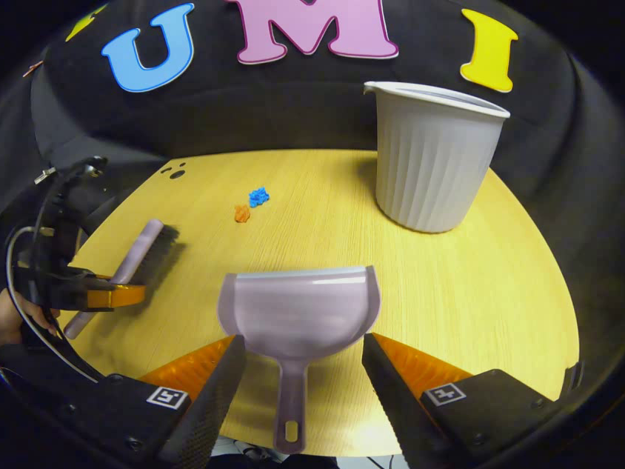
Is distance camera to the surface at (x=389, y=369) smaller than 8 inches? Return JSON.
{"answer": true}
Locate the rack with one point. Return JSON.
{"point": null}
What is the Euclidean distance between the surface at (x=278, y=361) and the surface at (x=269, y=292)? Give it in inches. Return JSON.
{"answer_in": 4.0}
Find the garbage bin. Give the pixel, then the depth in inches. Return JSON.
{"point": [430, 157], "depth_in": 10.6}
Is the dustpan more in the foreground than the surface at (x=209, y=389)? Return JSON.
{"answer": false}
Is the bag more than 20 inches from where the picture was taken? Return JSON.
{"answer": null}
